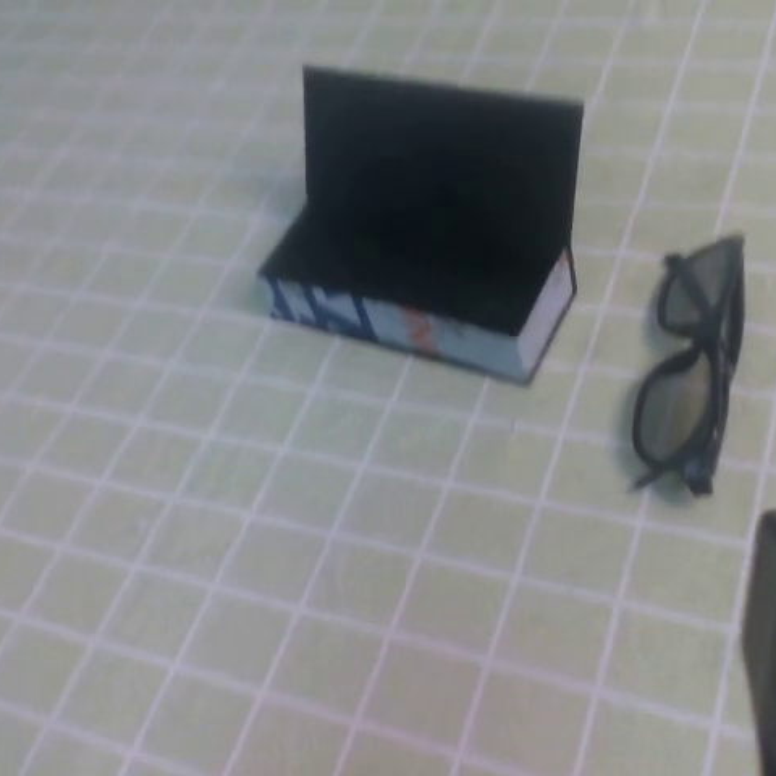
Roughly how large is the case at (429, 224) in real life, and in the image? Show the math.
True size ≈ 13.9 cm
Endpoints: (402, 350), (460, 88)
Size in the image = √((460 − 402)² + (350 − 88)²) = 268 px
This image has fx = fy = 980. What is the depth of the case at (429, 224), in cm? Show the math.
Depth = focal length × true size / size in the image = 980 × 13.9 / 268 = 50.8 cm
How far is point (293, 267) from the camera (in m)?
0.548
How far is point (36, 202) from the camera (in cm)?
69.8
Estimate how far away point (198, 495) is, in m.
0.514
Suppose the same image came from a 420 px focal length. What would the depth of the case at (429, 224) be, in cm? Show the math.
Depth = focal length × true size / size in the image = 420 × 13.9 / 268 = 21.8 cm
